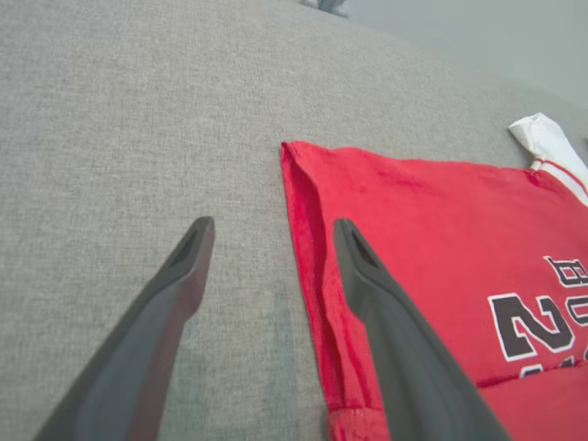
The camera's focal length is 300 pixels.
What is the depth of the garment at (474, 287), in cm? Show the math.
Physical span ≈ 17.8 cm
Edge pixels: (451, 162), (497, 408)
Span in pixels = √((497 − 451)² + (408 − 162)²) = 250 px
Distance = focal length × physical span / span in pixels = 300 × 17.8 / 250 = 21.4 cm
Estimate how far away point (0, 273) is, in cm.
12.7
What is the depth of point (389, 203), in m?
0.211
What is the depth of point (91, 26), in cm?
19.7
